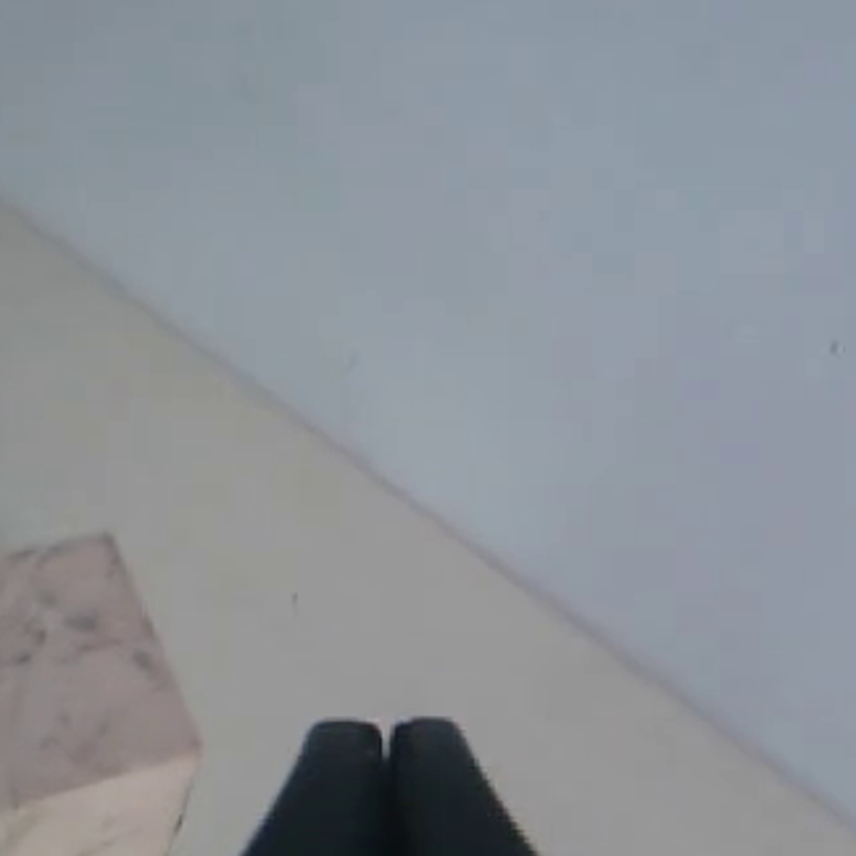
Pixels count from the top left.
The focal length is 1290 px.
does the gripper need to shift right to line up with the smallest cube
no

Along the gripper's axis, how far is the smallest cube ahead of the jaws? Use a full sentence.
The remaining forward travel before the fingers are even with the smallest cube is 7.4 inches.

